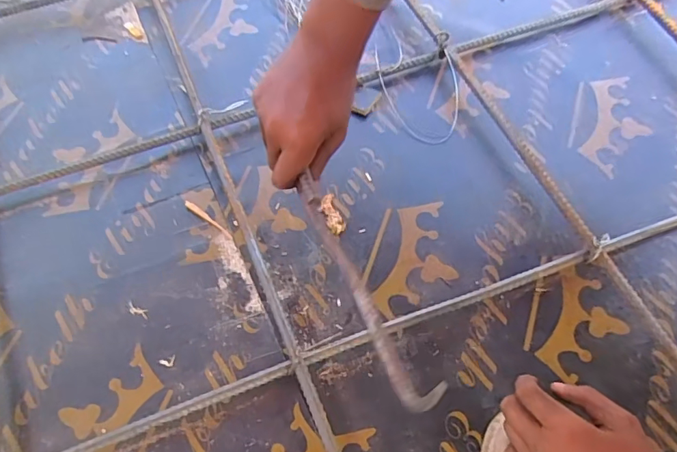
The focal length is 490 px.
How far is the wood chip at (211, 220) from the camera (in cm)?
56.6
